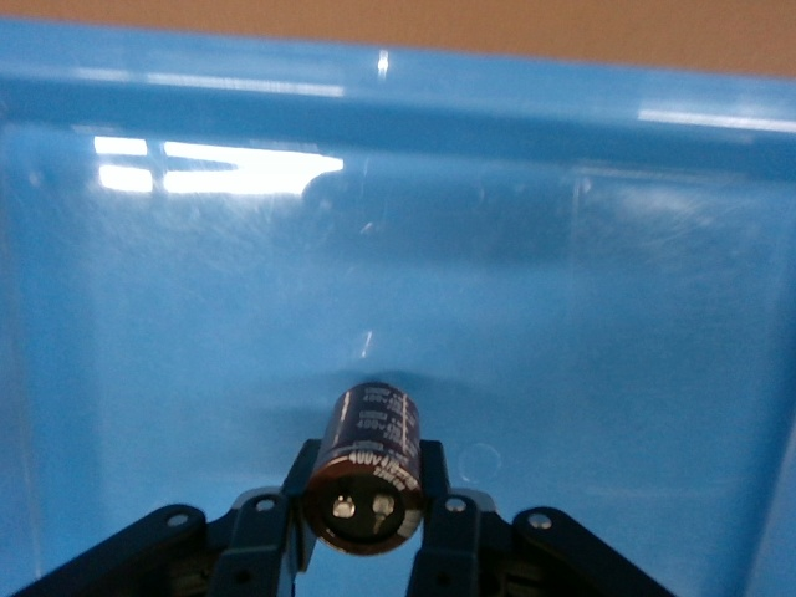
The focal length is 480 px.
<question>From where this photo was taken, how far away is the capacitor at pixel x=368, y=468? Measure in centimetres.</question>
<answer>Seen from the camera, the capacitor at pixel x=368, y=468 lies at a depth of 11.8 cm.</answer>
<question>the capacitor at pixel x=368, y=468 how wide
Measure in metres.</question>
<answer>The estimated width of the capacitor at pixel x=368, y=468 is 0.029 m.</answer>
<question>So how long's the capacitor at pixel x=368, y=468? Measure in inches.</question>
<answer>The maximum extent of the capacitor at pixel x=368, y=468 is roughly 2.0 in.</answer>
